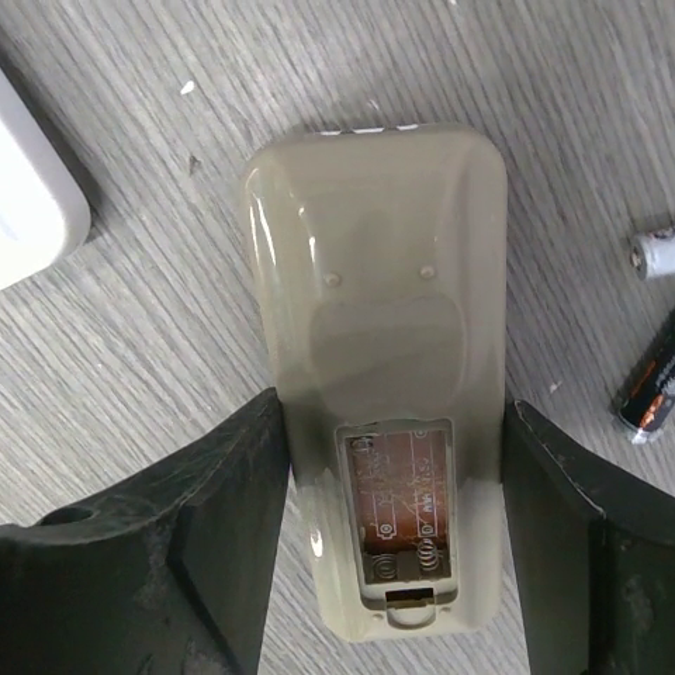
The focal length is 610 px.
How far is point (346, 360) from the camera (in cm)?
12.0
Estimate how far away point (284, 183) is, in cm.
10.6
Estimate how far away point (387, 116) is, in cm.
12.2
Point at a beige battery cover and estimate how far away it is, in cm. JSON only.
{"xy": [369, 203], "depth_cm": 10.7}
